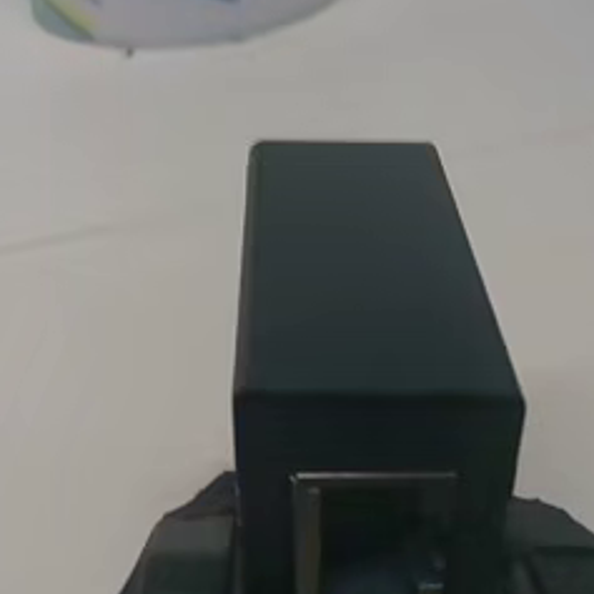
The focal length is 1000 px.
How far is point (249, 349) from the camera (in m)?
0.073
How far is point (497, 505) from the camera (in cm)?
7.2
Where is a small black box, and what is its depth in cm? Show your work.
Pixel: (372, 452)
Edges: (239, 506), (507, 506)
Span in the image = 507 − 239 = 268 px
Real span ≈ 1.9 cm
Distance from the camera = focal length × real span / span in the image = 1000 × 1.9 / 268 = 7.1 cm
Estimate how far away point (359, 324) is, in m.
0.075
